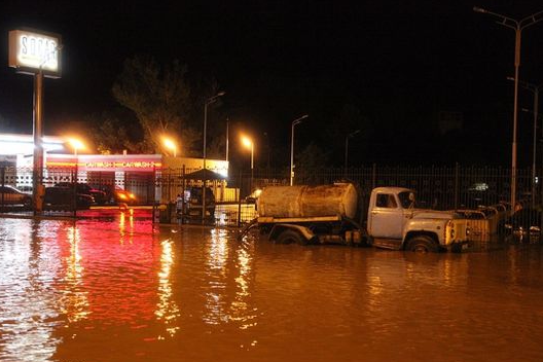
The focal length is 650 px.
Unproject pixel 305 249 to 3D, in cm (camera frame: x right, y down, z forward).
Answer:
(110, 219, 2063)

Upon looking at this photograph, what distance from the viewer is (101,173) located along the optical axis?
176 ft

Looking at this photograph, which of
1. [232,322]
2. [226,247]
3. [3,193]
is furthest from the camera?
[3,193]

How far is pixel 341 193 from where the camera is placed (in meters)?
20.5

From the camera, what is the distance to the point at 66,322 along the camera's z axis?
9.66 m

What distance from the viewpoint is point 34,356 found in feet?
25.8

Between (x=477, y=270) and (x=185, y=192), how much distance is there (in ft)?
64.1

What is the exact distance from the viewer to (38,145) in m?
35.7

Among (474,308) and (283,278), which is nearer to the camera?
(474,308)

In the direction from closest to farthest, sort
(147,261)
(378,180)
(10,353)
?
(10,353)
(147,261)
(378,180)

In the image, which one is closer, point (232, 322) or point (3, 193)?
point (232, 322)

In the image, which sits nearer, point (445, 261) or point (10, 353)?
point (10, 353)

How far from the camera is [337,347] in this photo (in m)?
8.48

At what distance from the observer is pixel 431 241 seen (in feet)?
62.6

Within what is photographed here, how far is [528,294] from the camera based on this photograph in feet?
41.9

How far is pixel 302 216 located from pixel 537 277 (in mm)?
8138

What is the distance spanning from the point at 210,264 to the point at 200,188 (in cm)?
1761

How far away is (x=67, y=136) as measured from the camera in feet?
214

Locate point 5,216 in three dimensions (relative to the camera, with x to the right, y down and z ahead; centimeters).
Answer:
(-1401, 187, 3420)

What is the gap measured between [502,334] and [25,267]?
11068 mm

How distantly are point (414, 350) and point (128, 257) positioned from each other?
11.2 meters

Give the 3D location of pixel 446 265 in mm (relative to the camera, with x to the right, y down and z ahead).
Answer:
(4626, 2239, 16956)

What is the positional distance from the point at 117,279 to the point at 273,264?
4.43 metres
